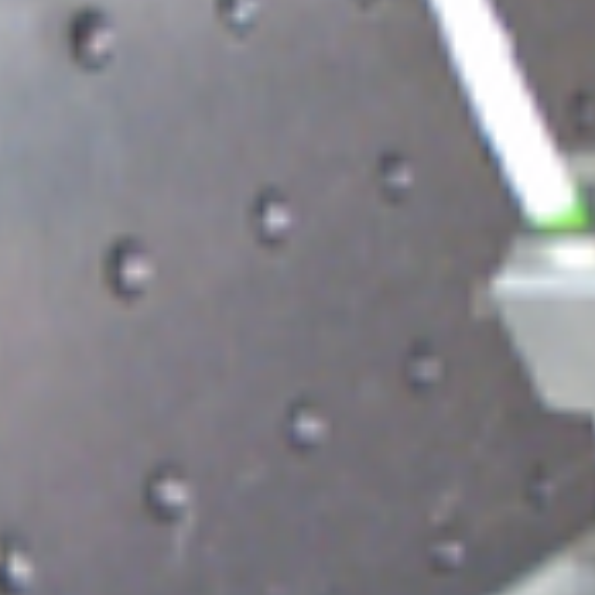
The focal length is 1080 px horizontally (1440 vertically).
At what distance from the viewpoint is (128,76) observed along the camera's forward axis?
15.1 centimetres

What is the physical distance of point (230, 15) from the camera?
163mm

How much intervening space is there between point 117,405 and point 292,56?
50 mm

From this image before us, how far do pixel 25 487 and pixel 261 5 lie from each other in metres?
0.065

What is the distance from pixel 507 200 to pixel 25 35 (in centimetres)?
9.3

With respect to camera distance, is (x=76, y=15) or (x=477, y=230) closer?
(x=76, y=15)

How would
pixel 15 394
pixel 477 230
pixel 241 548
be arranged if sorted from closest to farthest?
pixel 15 394, pixel 241 548, pixel 477 230

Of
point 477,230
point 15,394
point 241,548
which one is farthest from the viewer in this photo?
point 477,230

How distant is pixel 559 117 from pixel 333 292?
6.0cm

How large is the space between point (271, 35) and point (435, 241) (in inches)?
1.62

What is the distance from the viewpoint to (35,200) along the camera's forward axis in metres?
0.143

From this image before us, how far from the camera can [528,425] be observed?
0.650 feet

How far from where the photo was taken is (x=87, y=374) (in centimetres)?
14.7

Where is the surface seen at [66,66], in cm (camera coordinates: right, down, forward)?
(-3.2, -2.4, 14.5)

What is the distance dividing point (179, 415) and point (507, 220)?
72mm

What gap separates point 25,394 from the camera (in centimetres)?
14.2

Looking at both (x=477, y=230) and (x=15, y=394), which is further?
(x=477, y=230)

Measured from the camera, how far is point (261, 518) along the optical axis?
0.164m

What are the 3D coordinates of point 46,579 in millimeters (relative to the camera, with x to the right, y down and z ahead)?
(-35, 29, 144)

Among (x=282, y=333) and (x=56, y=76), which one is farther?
(x=282, y=333)

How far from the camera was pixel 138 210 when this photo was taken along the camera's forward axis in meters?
0.152

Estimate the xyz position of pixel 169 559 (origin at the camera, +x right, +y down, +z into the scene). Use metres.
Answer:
(-0.019, 0.029, 0.155)

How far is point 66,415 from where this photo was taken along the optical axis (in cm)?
14.6
